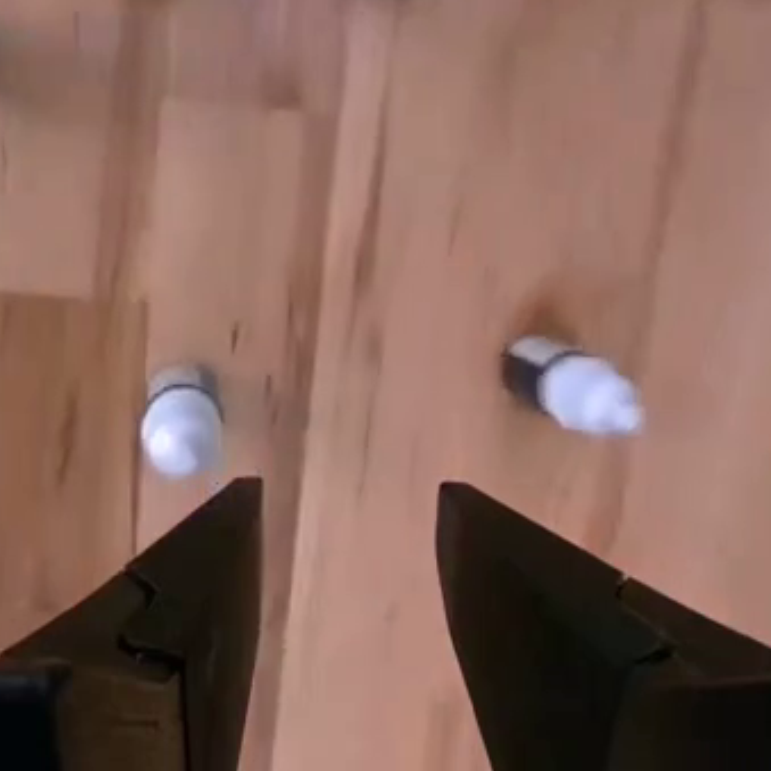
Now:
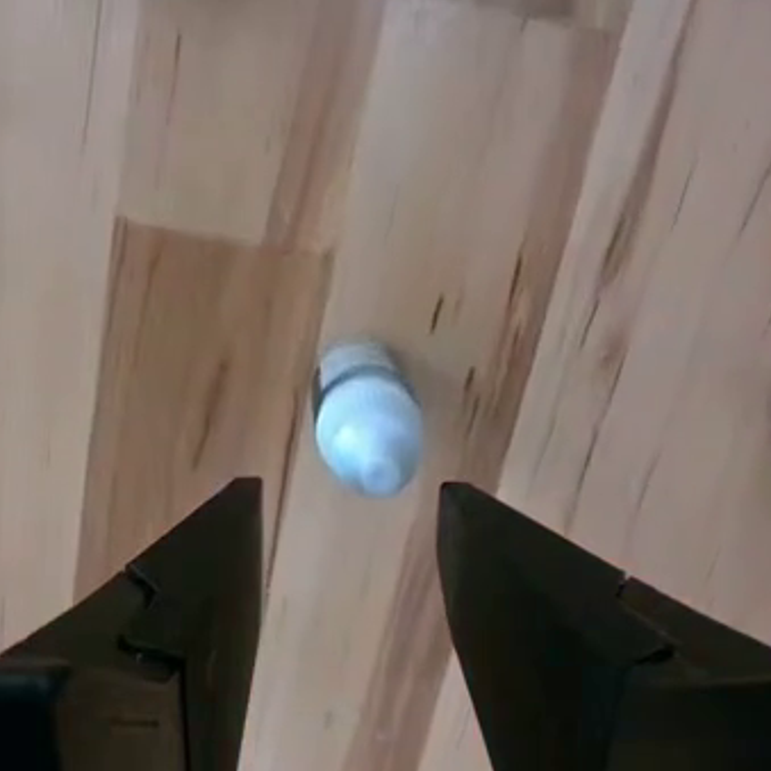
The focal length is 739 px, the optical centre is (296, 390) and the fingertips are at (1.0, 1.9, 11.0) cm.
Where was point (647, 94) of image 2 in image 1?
[364, 158]
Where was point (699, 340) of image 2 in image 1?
[434, 334]
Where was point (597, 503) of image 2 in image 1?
[380, 474]
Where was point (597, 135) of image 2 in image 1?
[333, 191]
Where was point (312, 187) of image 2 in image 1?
[125, 251]
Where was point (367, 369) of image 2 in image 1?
[178, 387]
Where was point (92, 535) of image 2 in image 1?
out of view
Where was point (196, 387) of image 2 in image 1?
[52, 415]
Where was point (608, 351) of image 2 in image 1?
[369, 350]
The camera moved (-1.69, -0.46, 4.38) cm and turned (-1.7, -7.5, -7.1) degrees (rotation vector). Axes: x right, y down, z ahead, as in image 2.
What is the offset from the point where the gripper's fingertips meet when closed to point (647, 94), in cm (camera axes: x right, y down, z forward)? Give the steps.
Same point in image 1: (364, 158)
Lens distortion: small
With the camera's turn undone = (364, 158) rotated by (1.7, 7.5, 7.1) degrees = (495, 145)
Shift in x = 495 - 647 = -152 px
Pixels from centre = 495 - 296 = 199 px
Depth = (focal length * move right - pixels from centre * move ahead) / shift = (739 * (-1.69) - 199 * 4.38) / (-152) = (-1248.91 - 871.62) / (-152) = -2120.53 / (-152) = 14.0 cm
Right of the camera = (x - centre x) * depth / focal length = (647 - 296) * 14.0 / 739 = 6.6 cm
Down from the camera = (y - centre y) * depth / focal length = (94 - 390) * 14.0 / 739 = -5.6 cm
From the fingertips = (right, down, depth) - fingertips = (6.6, -5.6, 14.0) - (1.0, 1.9, 11.0) = (5.6, -7.5, 3.0) cm
Is that point where the fingertips would close? no
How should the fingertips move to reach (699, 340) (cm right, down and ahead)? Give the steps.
Same point in image 1: (434, 334)
Lens distortion: small
With the camera's turn undone = (434, 334) rotated by (1.7, 7.5, 7.1) degrees = (545, 334)
Shift in x = 545 - 699 = -154 px
Pixels from centre = 545 - 296 = 249 px
Depth = (focal length * move right - pixels from centre * move ahead) / shift = (739 * (-1.69) - 249 * 4.38) / (-154) = (-1248.91 - 1090.62) / (-154) = -2339.53 / (-154) = 15.2 cm
Right of the camera = (x - centre x) * depth / focal length = (699 - 296) * 15.2 / 739 = 8.3 cm
Down from the camera = (y - centre y) * depth / focal length = (340 - 390) * 15.2 / 739 = -1.0 cm
From the fingertips = (right, down, depth) - fingertips = (8.3, -1.0, 15.2) - (1.0, 1.9, 11.0) = (7.3, -2.9, 4.2) cm
Is that point where the fingertips would close? no
